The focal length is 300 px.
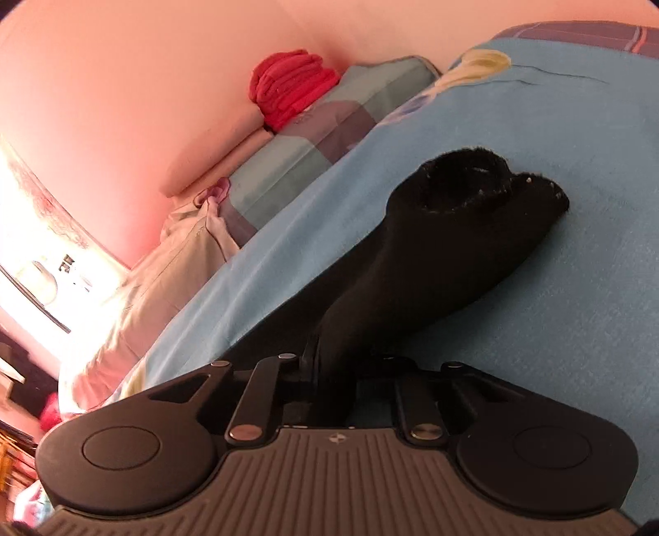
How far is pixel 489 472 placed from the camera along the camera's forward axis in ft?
0.136

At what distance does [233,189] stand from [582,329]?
2.880ft

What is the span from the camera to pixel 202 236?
0.737m

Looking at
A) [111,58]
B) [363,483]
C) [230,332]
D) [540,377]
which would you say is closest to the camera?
[363,483]

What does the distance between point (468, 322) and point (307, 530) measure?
4.32 inches

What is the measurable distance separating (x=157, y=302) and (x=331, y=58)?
3.843 ft

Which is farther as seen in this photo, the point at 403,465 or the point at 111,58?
the point at 111,58

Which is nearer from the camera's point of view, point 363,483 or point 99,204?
point 363,483

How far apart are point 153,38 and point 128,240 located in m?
0.971

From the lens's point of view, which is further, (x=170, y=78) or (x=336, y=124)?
(x=170, y=78)

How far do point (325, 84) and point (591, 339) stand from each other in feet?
3.932

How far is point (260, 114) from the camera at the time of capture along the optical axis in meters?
0.986

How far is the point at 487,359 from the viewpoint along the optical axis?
0.385 ft

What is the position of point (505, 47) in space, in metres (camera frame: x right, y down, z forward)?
(0.215, -0.281, 0.272)

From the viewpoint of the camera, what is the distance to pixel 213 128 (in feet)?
3.271

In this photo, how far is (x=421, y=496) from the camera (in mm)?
39

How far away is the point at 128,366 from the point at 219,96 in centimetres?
110.4

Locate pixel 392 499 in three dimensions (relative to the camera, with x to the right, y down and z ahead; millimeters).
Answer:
(9, 38, 39)

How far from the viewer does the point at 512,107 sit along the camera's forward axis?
8.15 inches

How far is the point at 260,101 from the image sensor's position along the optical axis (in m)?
1.015

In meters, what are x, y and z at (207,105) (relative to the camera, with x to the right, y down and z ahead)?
(-0.554, -0.695, 1.105)

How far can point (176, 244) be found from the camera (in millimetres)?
842

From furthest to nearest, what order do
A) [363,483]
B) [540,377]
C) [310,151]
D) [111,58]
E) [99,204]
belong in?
1. [99,204]
2. [111,58]
3. [310,151]
4. [540,377]
5. [363,483]
